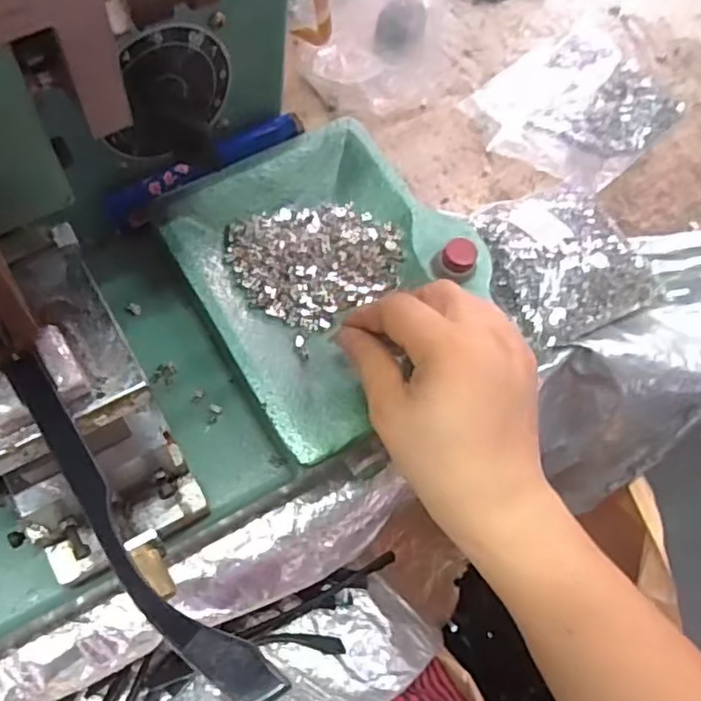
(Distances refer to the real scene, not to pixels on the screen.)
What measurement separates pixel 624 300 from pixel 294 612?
1.111ft

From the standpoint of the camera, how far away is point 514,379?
0.298m

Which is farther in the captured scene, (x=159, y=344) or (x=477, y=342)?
(x=159, y=344)

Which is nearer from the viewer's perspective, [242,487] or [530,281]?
[242,487]

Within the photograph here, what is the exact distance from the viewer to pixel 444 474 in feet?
0.948

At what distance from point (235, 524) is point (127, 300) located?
0.520 feet

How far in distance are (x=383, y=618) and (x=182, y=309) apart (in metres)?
0.295

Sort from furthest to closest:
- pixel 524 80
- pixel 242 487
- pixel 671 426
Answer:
pixel 524 80, pixel 671 426, pixel 242 487

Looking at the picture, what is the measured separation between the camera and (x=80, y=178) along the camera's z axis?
372mm

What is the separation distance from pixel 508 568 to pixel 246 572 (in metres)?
0.169

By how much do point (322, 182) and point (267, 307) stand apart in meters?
0.102

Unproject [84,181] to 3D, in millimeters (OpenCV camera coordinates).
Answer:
(-160, -101, 374)

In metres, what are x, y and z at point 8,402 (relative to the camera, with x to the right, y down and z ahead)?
(-0.117, 0.017, 0.200)

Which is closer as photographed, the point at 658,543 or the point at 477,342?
the point at 477,342

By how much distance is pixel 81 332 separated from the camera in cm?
22.6

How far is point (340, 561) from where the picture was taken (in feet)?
1.395

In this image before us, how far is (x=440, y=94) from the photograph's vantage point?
22.44 inches

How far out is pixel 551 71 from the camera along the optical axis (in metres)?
0.595

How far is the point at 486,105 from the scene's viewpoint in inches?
22.46

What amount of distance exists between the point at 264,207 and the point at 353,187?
0.062 meters

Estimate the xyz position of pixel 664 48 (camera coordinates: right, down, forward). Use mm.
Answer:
(276, -265, 647)

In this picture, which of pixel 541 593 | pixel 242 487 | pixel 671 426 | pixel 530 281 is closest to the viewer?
pixel 541 593

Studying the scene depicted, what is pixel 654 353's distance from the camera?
0.478 m
